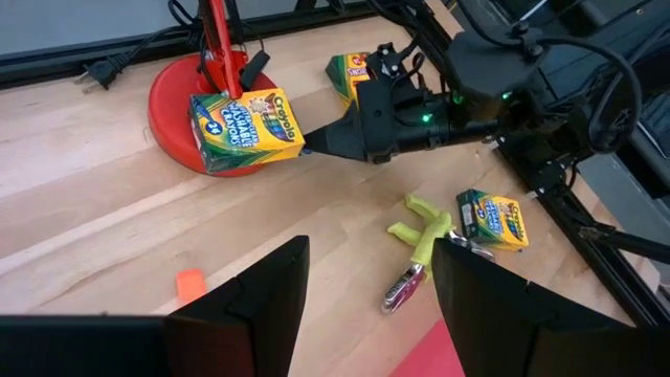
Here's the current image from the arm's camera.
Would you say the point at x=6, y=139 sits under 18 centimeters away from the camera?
no
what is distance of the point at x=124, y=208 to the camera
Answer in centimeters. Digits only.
30.6
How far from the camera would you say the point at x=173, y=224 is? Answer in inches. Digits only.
12.6
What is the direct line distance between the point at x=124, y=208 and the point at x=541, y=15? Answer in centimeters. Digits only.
95.1
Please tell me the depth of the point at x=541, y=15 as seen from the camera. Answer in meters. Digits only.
0.803
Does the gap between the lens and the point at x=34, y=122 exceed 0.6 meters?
no
